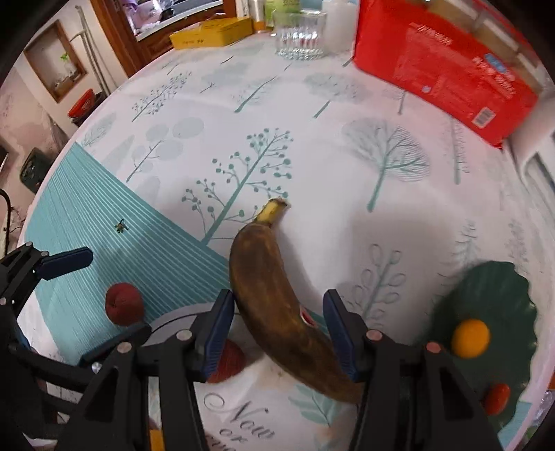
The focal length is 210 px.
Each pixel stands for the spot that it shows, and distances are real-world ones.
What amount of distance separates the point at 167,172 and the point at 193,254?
9.1cm

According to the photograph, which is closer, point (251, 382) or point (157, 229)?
point (251, 382)

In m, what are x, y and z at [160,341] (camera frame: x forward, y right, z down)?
(0.131, -0.091, 0.079)

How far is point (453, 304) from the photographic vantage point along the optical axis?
107 mm

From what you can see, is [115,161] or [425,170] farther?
[115,161]

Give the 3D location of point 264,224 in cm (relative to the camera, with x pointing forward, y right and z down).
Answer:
(14.0, -0.9, -0.9)

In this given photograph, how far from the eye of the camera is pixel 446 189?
0.16 metres

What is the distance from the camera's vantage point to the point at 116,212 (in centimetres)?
16.9

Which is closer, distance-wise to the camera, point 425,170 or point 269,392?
point 269,392

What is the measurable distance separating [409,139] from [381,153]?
0.05 meters

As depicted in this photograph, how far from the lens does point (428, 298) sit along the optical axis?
0.13 m

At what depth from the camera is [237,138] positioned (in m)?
0.18

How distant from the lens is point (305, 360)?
97mm

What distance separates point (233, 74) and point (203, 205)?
0.715 feet

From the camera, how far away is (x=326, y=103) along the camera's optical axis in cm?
19.7

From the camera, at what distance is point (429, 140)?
7.05 inches

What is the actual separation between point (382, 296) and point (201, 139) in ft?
0.70

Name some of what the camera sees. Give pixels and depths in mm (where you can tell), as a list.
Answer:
- dark green plate (492, 298)
- orange fruit (470, 338)
- browned banana (281, 312): 106 mm
